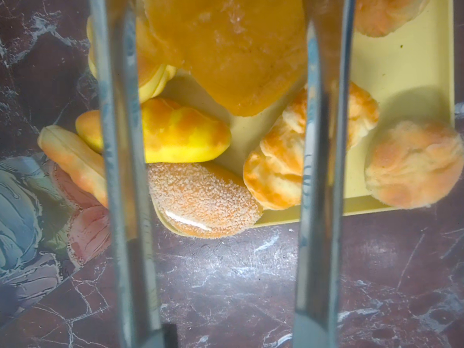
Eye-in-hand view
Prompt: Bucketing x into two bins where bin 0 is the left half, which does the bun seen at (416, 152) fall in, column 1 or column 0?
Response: Column 1.

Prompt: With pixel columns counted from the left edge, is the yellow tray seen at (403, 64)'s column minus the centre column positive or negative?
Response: Positive.

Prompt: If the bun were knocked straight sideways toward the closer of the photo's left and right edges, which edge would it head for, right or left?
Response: Right.

